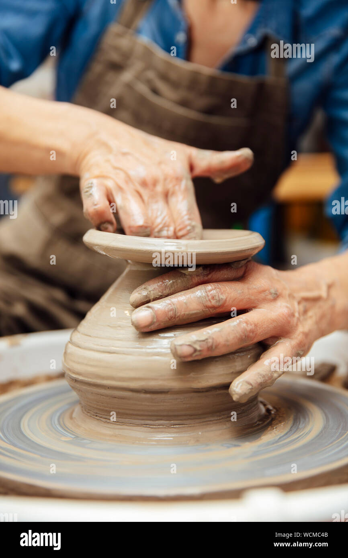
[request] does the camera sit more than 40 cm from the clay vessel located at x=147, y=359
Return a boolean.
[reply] true
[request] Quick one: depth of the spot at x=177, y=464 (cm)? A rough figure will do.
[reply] 66
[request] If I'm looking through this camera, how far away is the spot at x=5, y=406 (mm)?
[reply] 810
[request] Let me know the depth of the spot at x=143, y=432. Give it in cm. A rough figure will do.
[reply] 70
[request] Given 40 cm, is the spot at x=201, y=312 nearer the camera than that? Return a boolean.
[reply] false
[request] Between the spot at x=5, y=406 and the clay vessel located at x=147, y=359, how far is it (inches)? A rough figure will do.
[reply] 8
